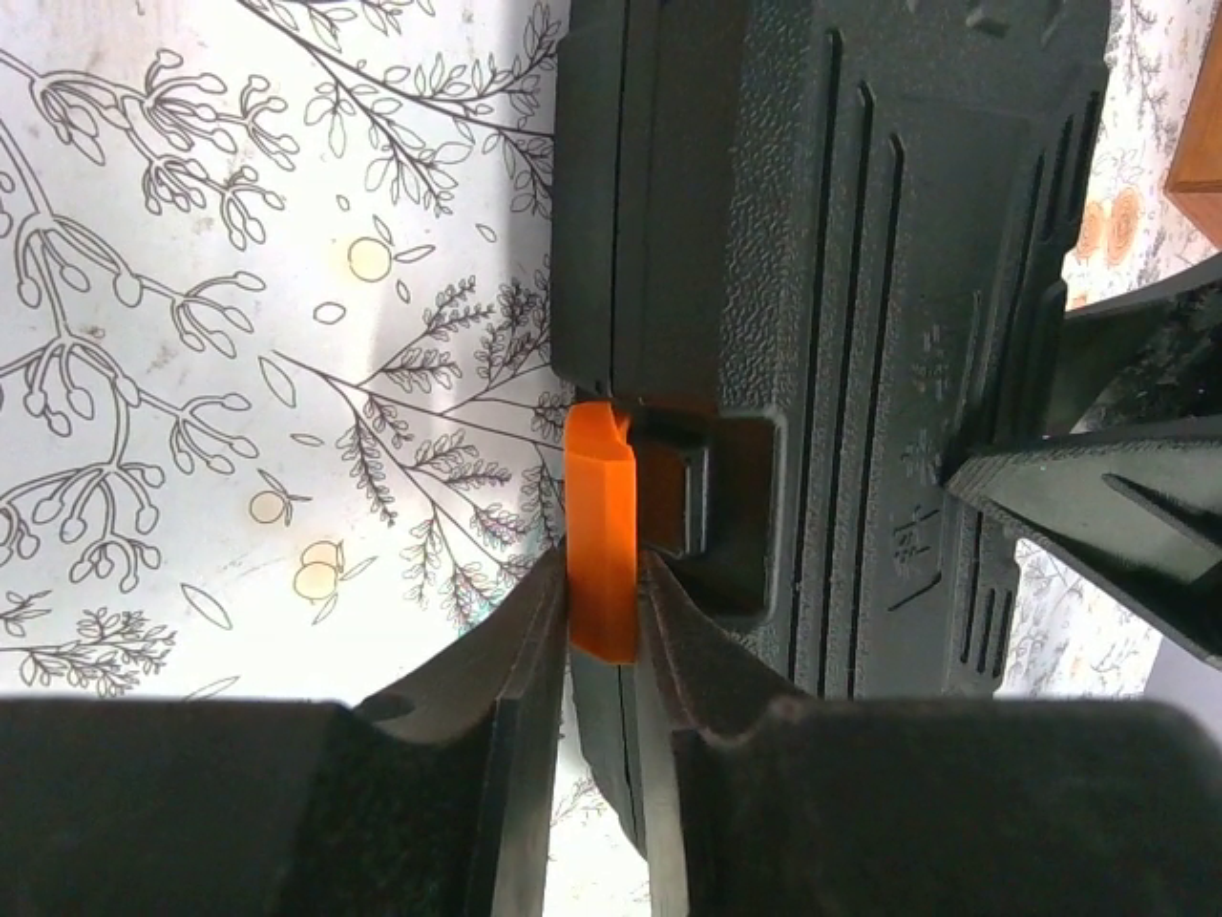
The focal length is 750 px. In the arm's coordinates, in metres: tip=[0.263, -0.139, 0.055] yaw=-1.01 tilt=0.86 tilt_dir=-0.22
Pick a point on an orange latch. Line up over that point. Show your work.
Orange latch: pixel (600, 463)
Where the gripper would land: (485, 502)
Offset right in the image ≈ -0.010 m (measured parallel to the ground, though from here the point appears right of the landing spot)
Offset up in the image ≈ 0.026 m
Image right, in the arm's axes = (cos(yaw), sin(yaw)) = (cos(-1.01), sin(-1.01)) = (0.532, -0.847)
Image up, in the arm's axes = (-sin(yaw), cos(yaw)) = (0.847, 0.532)
Move = offset right × image right + offset up × image up = -0.010 × (0.532, -0.847) + 0.026 × (0.847, 0.532) = (0.017, 0.022) m
Target = tip + move = (0.263, -0.139) + (0.017, 0.022) = (0.280, -0.117) m
Distance to move = √(0.017² + 0.022²) = 0.028 m
Lined up to begin with (within 0.02 m)? 0.028 ≥ 0.02, so no
